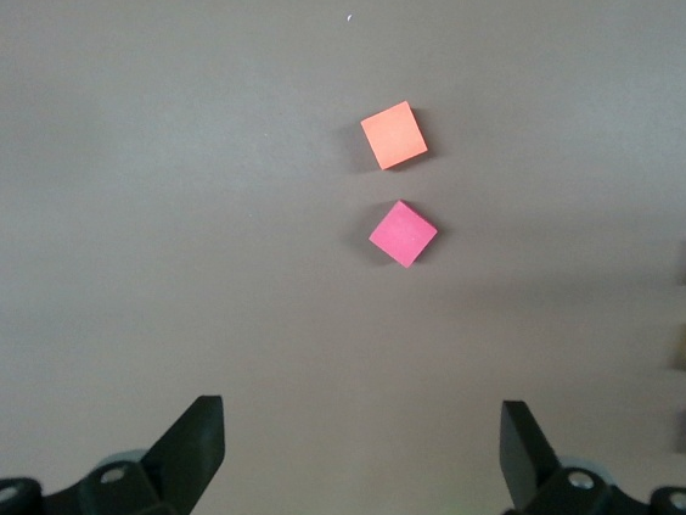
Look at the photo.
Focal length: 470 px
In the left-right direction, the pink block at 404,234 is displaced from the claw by 2.3cm right.
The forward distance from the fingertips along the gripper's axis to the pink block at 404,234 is 41.1cm.
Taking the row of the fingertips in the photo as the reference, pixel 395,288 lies above it.
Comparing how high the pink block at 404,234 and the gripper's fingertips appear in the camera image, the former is higher.
